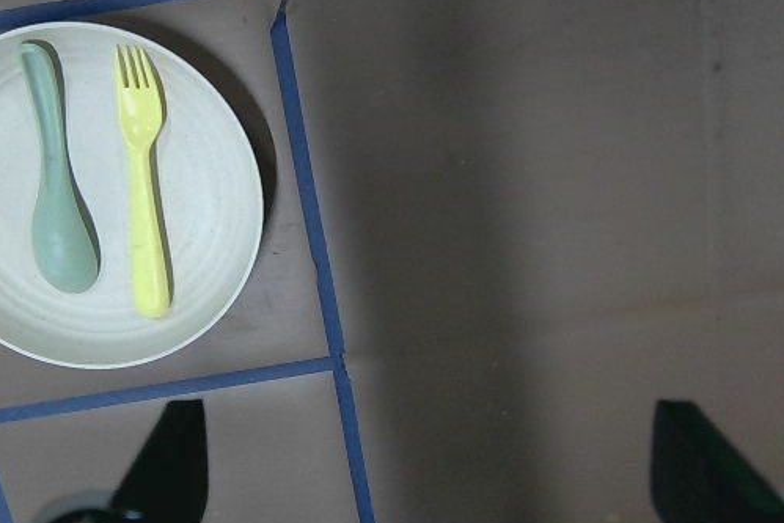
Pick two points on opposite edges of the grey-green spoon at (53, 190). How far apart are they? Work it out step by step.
Real span: about 15.1 cm
Edges: (24, 43), (74, 292)
Span in the image = sqrt((74 - 24)^2 + (292 - 43)^2) = 254 px
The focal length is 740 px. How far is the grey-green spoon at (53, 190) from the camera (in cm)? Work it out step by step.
Depth = focal length * real span / span in the image = 740 * 15.1 / 254 = 44.0 cm
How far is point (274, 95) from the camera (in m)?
0.426
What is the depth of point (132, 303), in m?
0.452
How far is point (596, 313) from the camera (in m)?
0.466
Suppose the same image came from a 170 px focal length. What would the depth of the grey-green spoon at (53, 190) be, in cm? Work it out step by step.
Depth = focal length * real span / span in the image = 170 * 15.1 / 254 = 10.1 cm
